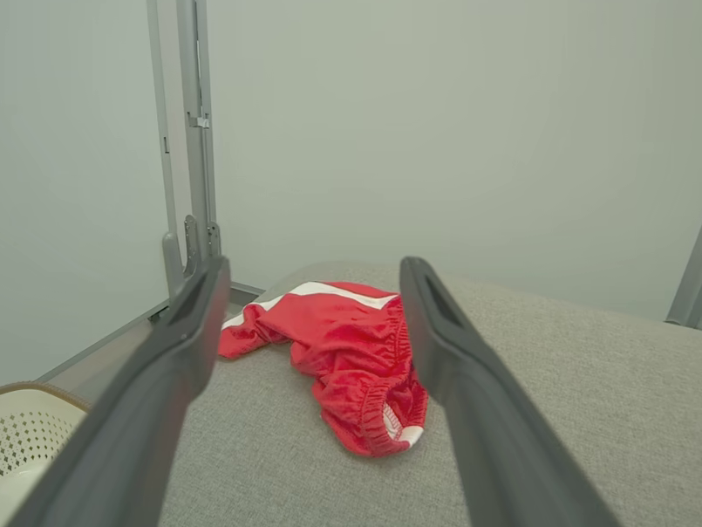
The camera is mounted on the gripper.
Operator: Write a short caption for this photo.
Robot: Crumpled red clothing before a gripper
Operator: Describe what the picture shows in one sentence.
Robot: A crumpled red garment with white trim lies on a grey surface between two gripper fingers, with pale panels behind it and part of a cream perforated basket at the left.
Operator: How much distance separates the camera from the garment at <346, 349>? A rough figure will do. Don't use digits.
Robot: Thirty-four centimetres
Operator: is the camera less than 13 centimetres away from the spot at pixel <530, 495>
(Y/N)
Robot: Y
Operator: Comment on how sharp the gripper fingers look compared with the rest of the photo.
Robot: The gripper fingers in the foreground are blurry, while the scene behind them is fairly sharp.
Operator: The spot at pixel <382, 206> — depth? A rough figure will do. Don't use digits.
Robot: Eighty-nine centimetres
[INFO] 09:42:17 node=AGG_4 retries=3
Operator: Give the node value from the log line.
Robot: AGG_4
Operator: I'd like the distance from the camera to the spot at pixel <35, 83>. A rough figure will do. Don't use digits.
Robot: Fifty-seven centimetres
